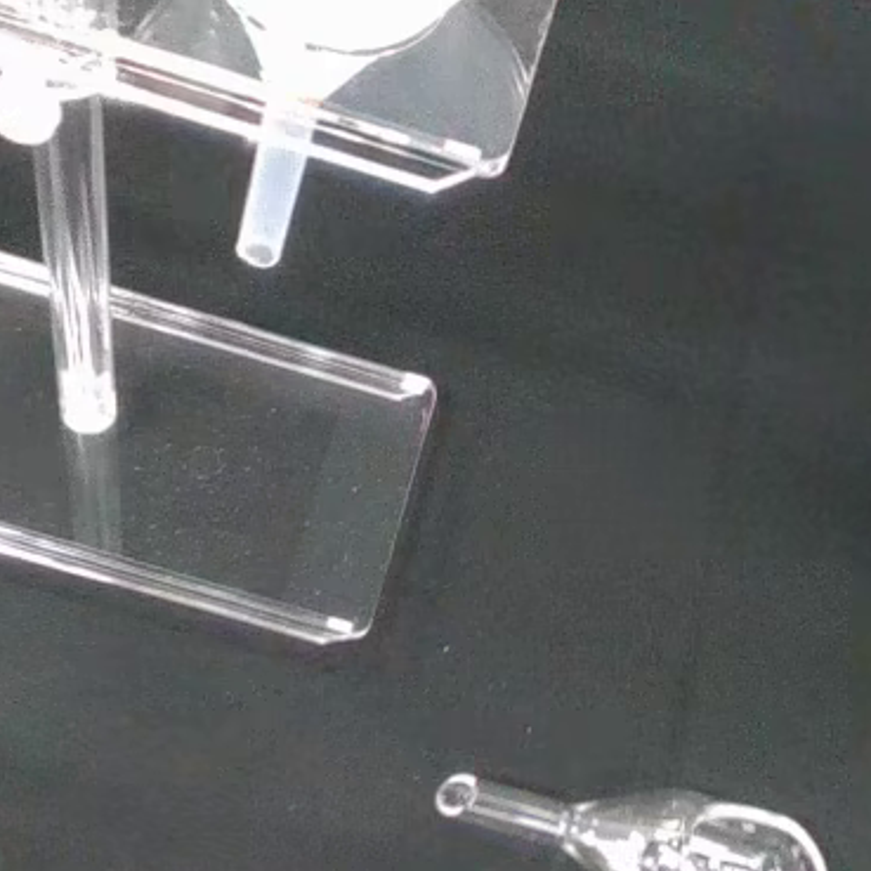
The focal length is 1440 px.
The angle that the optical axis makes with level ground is 56 deg.
